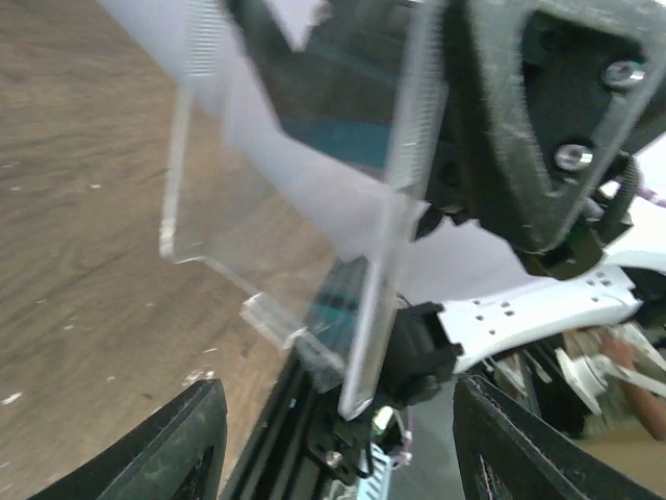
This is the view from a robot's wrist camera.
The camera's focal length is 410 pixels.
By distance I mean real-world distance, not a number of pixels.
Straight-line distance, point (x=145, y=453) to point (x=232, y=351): 14.2 in.
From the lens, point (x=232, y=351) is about 16.0 in away.
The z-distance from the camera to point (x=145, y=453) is 2.4 in.
